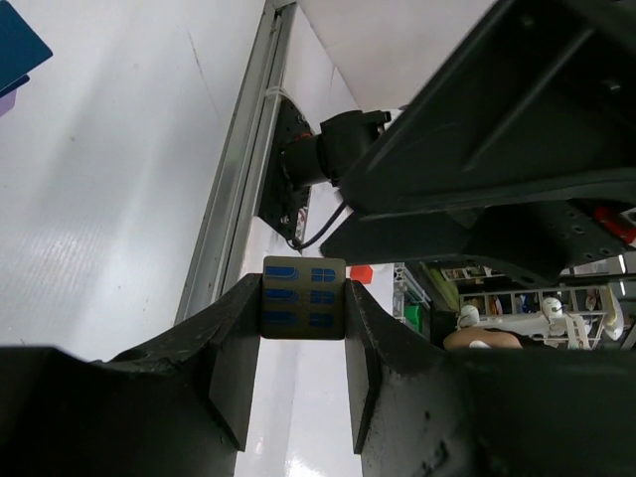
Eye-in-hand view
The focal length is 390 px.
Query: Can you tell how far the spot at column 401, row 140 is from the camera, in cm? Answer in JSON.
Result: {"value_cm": 11.1}
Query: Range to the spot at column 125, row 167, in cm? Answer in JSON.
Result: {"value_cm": 32.3}
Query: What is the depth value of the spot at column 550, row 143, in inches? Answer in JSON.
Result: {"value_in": 4.4}
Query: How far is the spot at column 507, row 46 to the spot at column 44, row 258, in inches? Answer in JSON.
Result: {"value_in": 11.3}
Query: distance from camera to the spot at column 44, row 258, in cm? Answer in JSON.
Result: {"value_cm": 25.8}
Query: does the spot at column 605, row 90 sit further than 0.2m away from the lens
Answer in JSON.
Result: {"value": false}
